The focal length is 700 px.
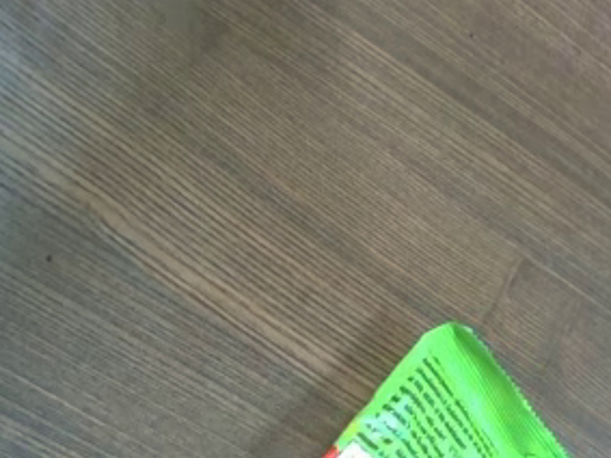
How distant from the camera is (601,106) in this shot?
0.350 meters

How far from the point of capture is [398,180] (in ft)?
0.994

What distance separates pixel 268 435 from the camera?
0.866 ft

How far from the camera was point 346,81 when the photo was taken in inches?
11.92

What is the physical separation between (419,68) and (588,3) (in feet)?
0.353

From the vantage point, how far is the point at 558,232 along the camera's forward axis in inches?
12.89

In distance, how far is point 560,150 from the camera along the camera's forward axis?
33.6cm

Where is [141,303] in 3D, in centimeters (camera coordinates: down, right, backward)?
(2.8, -6.1, -25.6)

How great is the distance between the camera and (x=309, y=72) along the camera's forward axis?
0.298 metres

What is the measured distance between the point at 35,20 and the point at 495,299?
22.0cm

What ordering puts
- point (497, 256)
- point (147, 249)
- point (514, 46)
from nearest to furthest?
point (147, 249) → point (497, 256) → point (514, 46)

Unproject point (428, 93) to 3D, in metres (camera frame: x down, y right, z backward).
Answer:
(-0.060, 0.054, -0.316)

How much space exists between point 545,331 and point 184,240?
16.6cm

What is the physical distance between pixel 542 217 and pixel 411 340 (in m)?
0.089

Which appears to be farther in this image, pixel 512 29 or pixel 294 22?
pixel 512 29

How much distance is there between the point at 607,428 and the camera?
1.045ft

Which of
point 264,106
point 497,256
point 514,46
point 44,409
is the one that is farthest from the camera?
point 514,46

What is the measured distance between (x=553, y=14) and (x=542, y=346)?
162 mm

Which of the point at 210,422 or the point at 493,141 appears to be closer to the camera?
the point at 210,422

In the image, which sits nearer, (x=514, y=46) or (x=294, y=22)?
(x=294, y=22)

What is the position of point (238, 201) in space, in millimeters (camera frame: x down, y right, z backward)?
(-10, -27, -276)

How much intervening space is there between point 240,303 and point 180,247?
0.104 feet

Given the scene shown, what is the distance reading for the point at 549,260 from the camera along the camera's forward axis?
323 millimetres
